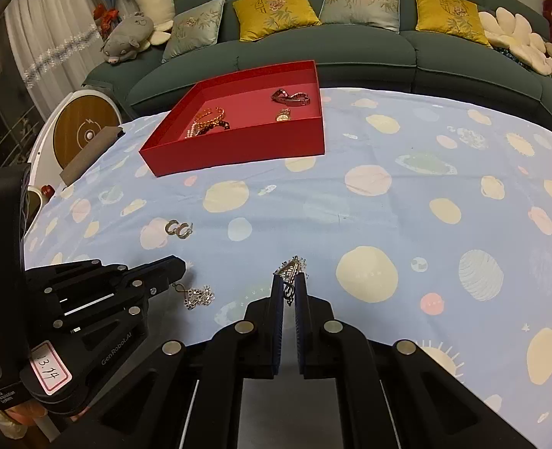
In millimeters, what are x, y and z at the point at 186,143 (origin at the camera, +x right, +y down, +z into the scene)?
(-108, -96, 257)

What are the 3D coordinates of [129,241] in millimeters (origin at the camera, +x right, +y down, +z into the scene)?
(-178, 21, 247)

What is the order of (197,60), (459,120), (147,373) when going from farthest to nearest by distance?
(197,60) > (459,120) > (147,373)

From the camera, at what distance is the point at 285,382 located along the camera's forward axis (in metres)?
0.135

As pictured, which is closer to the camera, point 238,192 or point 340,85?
point 238,192

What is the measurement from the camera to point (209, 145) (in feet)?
0.848

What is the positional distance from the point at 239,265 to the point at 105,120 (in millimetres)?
1318

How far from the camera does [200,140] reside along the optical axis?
0.253 m

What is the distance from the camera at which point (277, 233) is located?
209 mm

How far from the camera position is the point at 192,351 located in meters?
0.071

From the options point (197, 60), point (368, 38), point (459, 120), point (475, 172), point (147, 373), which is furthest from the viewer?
point (197, 60)

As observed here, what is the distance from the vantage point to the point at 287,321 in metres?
0.158

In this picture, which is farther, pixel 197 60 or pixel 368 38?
pixel 197 60

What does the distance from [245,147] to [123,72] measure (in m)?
1.344

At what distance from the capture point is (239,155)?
0.883 feet

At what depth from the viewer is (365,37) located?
2.154 feet

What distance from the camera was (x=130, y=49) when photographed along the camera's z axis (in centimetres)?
86.4

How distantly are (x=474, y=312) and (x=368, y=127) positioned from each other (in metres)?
0.250

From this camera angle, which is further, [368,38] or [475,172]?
[368,38]

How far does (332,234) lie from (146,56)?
5.230ft

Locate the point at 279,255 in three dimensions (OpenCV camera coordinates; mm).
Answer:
(3, 26, 194)

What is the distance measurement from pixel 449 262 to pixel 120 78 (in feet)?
5.125

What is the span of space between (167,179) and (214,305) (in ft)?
0.659
